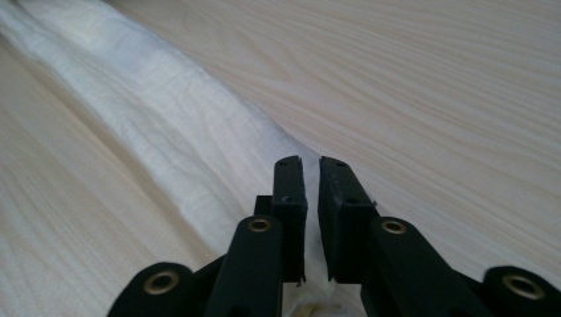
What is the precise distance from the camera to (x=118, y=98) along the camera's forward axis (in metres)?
0.184

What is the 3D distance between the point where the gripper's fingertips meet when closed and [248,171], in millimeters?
46

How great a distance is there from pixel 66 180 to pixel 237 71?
0.122 meters

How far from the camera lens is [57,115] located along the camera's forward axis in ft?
0.605

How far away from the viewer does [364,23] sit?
0.227 m

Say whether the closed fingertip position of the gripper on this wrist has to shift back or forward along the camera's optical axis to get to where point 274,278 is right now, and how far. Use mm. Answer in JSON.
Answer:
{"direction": "back", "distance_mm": 59}

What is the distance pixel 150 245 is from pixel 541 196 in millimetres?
198

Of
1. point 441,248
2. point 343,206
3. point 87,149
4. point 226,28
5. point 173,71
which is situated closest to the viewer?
point 343,206

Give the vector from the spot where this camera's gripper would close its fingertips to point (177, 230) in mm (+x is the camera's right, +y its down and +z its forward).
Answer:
(-58, 29, 27)

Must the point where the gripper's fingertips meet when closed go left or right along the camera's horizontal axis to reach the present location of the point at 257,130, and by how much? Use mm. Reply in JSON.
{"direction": "left", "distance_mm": 22}

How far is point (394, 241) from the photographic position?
6.3 centimetres

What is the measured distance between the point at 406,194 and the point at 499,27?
174mm

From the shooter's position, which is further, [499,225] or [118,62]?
[118,62]

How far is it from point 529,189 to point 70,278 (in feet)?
0.755

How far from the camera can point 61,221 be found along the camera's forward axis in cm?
14.6

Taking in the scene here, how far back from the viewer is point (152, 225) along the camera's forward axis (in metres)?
0.144

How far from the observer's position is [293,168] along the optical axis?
0.093 metres

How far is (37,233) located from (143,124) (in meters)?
0.076

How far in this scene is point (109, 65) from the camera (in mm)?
203

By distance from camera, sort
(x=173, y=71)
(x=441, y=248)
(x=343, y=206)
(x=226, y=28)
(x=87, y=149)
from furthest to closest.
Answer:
(x=226, y=28), (x=173, y=71), (x=87, y=149), (x=441, y=248), (x=343, y=206)

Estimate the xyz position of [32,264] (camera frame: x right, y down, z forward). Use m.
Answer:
(-0.117, 0.051, 0.136)

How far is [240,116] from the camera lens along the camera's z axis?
16.9cm

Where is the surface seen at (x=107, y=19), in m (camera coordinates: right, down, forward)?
(-0.130, -0.106, 0.216)

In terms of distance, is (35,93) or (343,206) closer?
(343,206)

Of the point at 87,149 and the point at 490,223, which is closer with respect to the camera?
the point at 490,223

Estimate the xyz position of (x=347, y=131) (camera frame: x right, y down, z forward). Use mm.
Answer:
(40, -16, 172)

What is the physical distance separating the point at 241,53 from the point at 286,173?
150 mm
